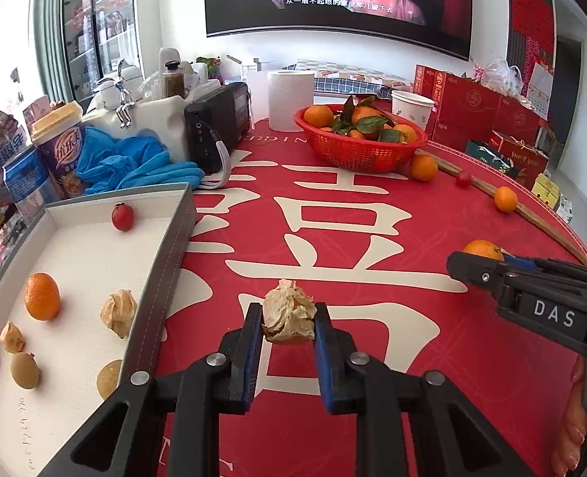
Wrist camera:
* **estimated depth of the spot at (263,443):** 4 inches.
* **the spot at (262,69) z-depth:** 59 inches.
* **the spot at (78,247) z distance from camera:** 7 inches.
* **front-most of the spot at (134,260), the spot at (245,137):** The spot at (134,260).
